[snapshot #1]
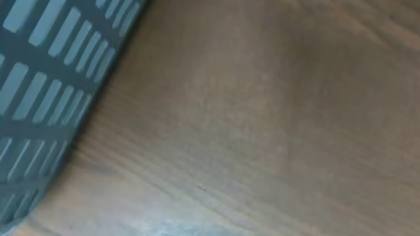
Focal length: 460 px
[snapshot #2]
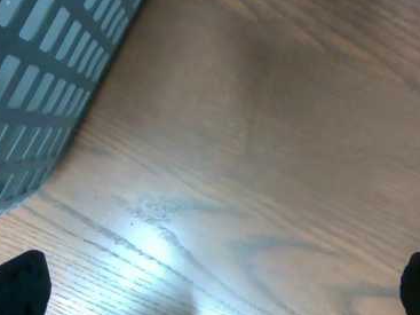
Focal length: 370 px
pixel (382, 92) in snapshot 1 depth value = 0.367 m
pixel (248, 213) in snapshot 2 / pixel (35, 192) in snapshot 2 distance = 0.214 m
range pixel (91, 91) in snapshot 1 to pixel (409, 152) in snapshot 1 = 0.253 m
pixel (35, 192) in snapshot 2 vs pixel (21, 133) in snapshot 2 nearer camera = pixel (21, 133) in snapshot 2
